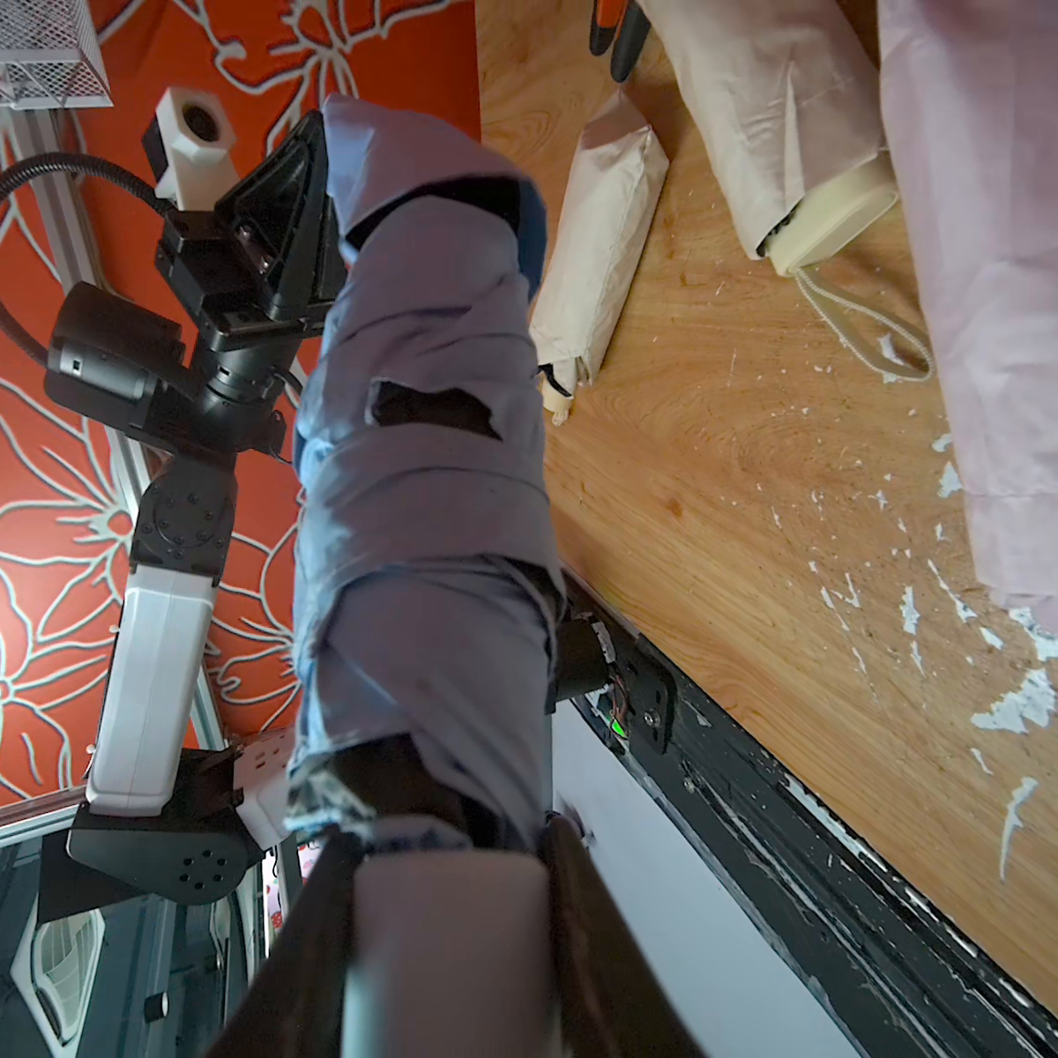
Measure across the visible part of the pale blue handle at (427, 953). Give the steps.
Real span ≈ 2.4 cm
Edge pixels: (354, 953), (550, 953)
Span in the image = 550 - 354 = 196 px
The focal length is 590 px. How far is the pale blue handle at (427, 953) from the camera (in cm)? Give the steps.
Distance = focal length * real span / span in the image = 590 * 2.4 / 196 = 7.2 cm
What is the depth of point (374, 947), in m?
0.071
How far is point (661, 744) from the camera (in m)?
0.481
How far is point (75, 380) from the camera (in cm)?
35.0
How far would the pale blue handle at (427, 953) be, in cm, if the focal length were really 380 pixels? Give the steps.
Distance = focal length * real span / span in the image = 380 * 2.4 / 196 = 4.7 cm
